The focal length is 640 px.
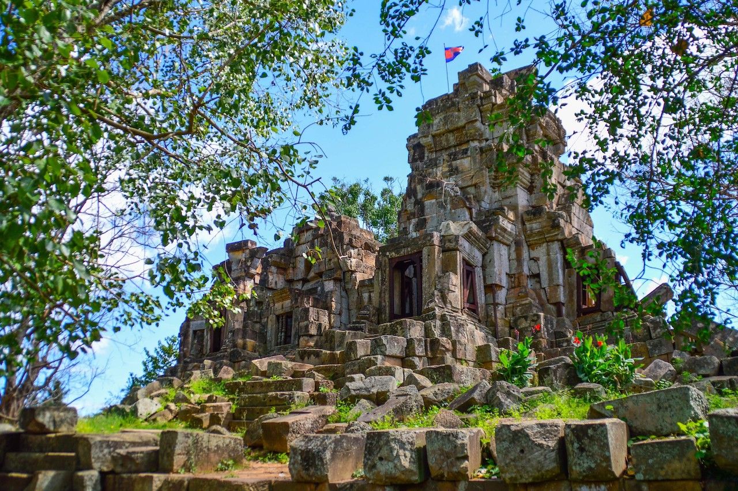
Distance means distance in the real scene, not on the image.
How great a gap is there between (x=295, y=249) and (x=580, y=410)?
15.9 meters

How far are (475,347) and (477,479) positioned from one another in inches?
280

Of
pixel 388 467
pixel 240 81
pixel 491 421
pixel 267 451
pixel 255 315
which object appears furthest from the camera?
pixel 255 315

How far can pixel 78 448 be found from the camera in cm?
682

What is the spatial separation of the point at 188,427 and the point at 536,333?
7.36 metres

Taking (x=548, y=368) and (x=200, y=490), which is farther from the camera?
(x=548, y=368)

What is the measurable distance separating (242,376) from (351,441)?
759 cm

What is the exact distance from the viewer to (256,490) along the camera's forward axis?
5.93 m

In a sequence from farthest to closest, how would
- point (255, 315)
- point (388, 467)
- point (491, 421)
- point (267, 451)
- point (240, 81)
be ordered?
point (255, 315)
point (240, 81)
point (267, 451)
point (491, 421)
point (388, 467)

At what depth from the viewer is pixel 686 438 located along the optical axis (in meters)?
4.49

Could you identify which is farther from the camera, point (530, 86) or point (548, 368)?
point (548, 368)

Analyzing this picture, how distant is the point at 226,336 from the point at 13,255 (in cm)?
1573

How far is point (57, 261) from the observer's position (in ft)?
19.9

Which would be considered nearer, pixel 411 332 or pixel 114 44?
pixel 114 44

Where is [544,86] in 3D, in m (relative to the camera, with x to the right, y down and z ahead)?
(1.84, -1.67, 6.71)

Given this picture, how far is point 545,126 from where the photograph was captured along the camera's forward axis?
17297 mm

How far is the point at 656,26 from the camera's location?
7.07m

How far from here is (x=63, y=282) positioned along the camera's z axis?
5055 millimetres

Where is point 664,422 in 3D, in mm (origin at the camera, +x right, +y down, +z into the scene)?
(2344, 1399, 5070)

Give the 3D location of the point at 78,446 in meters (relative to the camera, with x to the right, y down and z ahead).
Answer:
(-3.10, 2.14, 6.82)

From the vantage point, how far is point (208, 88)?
7453mm

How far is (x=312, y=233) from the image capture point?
68.1 feet

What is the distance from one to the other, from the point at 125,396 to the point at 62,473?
8.10m
